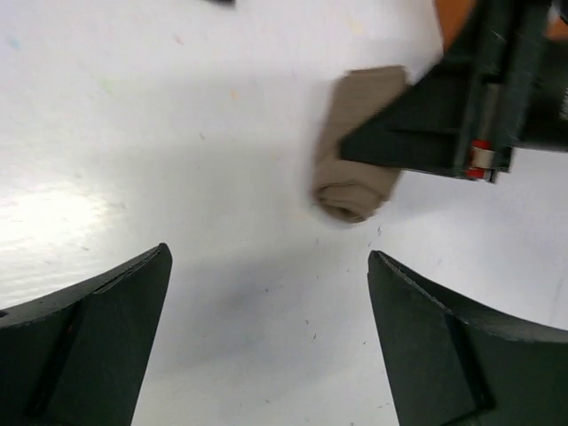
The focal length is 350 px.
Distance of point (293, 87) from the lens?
Maybe 29.9 cm.
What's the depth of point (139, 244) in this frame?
The depth is 24.1 cm.
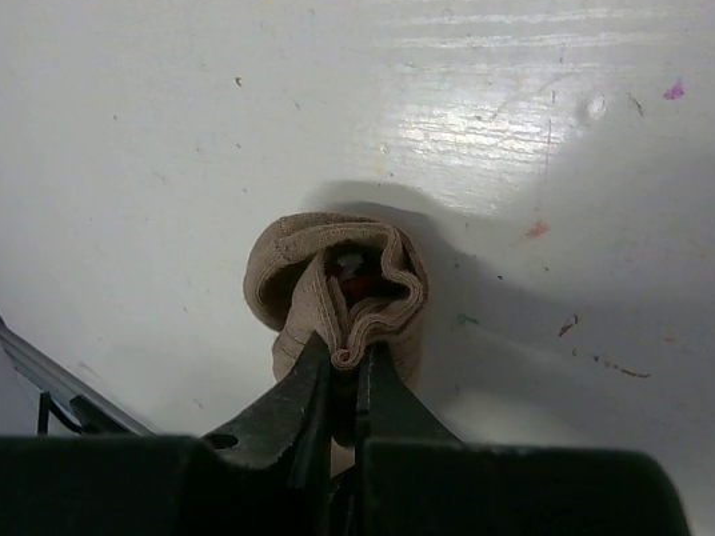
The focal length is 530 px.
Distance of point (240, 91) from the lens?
Maybe 16.9 cm.
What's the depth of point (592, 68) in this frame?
The depth is 10.2 cm.
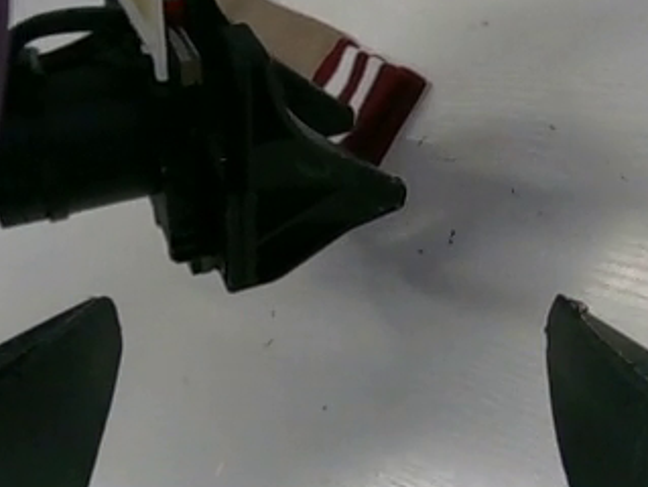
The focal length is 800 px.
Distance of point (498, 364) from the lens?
Maybe 32.1 cm.
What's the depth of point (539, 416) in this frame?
The depth is 30.6 cm.
